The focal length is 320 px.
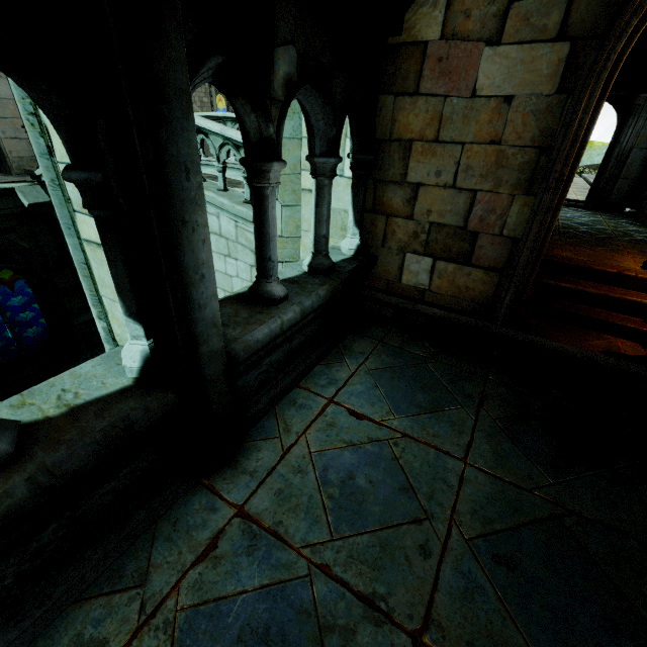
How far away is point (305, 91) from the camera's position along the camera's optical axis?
274 centimetres

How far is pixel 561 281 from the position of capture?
448 cm

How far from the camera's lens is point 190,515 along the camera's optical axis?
7.72ft

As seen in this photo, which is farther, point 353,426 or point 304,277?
point 304,277

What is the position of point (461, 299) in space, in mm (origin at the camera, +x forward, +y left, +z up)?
(4414, -1883, 324)

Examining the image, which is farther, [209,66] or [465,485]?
[465,485]

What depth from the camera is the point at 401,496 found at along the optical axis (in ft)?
8.35

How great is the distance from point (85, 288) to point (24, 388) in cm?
1177

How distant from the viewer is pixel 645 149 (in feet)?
25.2

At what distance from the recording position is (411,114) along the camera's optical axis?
3.81m

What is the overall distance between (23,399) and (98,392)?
406mm

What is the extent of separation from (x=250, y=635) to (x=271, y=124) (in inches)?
129

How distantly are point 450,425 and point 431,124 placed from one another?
3.36m

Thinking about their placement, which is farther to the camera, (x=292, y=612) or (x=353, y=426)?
(x=353, y=426)

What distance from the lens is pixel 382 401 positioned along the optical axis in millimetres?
3443

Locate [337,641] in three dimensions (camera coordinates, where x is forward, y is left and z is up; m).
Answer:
(1.80, -0.08, -1.77)

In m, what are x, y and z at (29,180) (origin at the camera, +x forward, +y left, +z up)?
(9.59, 8.70, 4.24)

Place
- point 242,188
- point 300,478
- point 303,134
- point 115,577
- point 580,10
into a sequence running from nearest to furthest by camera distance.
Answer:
point 115,577 < point 300,478 < point 580,10 < point 303,134 < point 242,188

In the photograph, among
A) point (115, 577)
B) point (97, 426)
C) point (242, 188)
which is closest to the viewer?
point (97, 426)

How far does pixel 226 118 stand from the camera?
30.2 ft

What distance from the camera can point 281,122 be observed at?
97.9 inches

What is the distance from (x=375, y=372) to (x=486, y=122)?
118 inches

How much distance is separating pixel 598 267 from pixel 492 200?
1989mm
